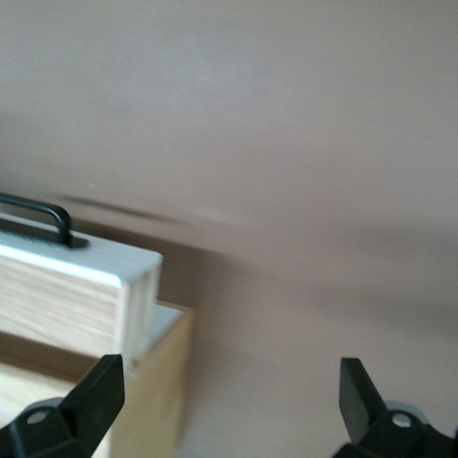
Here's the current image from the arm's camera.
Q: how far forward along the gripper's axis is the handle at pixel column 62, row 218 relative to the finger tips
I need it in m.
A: 0.193 metres.
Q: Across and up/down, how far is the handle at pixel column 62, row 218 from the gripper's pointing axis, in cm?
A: 17.4 centimetres to the left, then 4.9 centimetres up.
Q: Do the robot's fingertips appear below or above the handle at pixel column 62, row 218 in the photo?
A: Below.
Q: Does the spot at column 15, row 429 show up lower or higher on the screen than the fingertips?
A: Lower.
